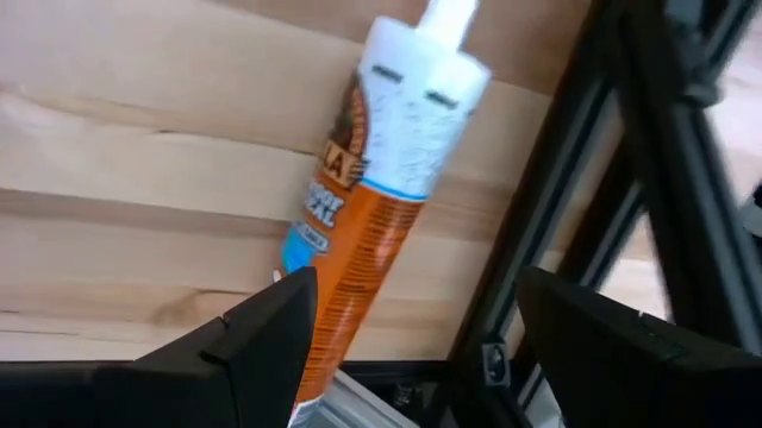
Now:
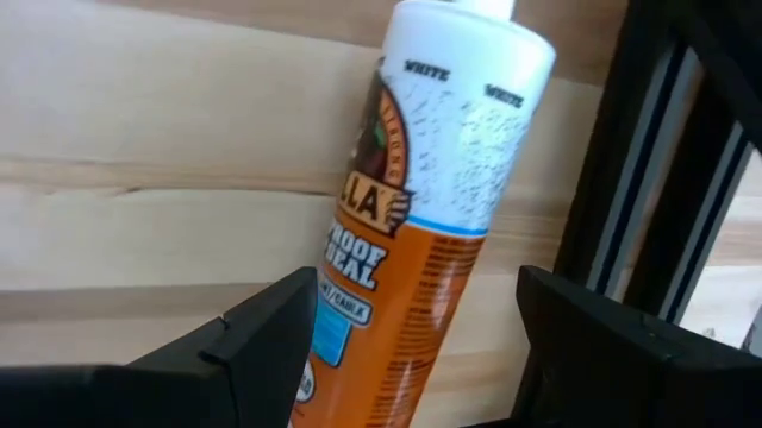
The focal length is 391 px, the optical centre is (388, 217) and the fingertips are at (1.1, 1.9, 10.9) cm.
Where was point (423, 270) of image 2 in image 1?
[369, 219]
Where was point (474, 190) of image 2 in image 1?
[413, 166]
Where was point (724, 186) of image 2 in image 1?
[637, 203]
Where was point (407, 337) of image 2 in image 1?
[354, 267]
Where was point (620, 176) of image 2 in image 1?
[551, 172]
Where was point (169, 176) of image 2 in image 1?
[192, 125]
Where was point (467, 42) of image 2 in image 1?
[419, 58]
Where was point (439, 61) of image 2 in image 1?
[397, 68]
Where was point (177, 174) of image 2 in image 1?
[199, 124]
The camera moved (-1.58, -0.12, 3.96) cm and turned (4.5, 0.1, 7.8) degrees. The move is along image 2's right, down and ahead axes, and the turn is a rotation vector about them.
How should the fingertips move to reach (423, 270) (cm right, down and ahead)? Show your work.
In image 1: (369, 219)
Lens distortion: small
Corrected for the turn = (369, 219) rotated by (-4.5, -0.1, -7.8) degrees = (371, 252)
Disparity in x = 371 − 423 = -52 px
Pixels from centre = 371 − 388 = -17 px
Depth = (focal length × move right − pixels from centre × move ahead) ÷ disparity = (391 × (-1.58) − (-17) × 3.96) ÷ (-52) = (-617.78 − (-67.32)) ÷ (-52) = -550.46 ÷ (-52) = 10.6 cm
Right of the camera = (x − centre x) × depth ÷ focal length = (423 − 388) × 10.6 ÷ 391 = 0.9 cm
Down from the camera = (y − centre y) × depth ÷ focal length = (270 − 217) × 10.6 ÷ 391 = 1.4 cm
Offset = (right, down, depth) − fingertips = (0.9, 1.4, 10.6) − (1.1, 1.9, 10.9) = (-0.2, -0.5, -0.3) cm
Between the fingers? yes
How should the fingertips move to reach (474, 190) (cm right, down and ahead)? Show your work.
In image 1: (413, 166)
Lens distortion: small
Corrected for the turn = (413, 166) rotated by (-4.5, -0.1, -7.8) degrees = (407, 194)
Disparity in x = 407 − 474 = -67 px
Pixels from centre = 407 − 388 = 19 px
Depth = (focal length × move right − pixels from centre × move ahead) ÷ disparity = (391 × (-1.58) − 19 × 3.96) ÷ (-67) = (-617.78 − 75.24) ÷ (-67) = -693.02 ÷ (-67) = 10.3 cm
Right of the camera = (x − centre x) × depth ÷ focal length = (474 − 388) × 10.3 ÷ 391 = 2.3 cm
Down from the camera = (y − centre y) × depth ÷ focal length = (190 − 217) × 10.3 ÷ 391 = -0.7 cm
Offset = (right, down, depth) − fingertips = (2.3, -0.7, 10.3) − (1.1, 1.9, 10.9) = (1.2, -2.6, -0.6) cm
Between the fingers? no
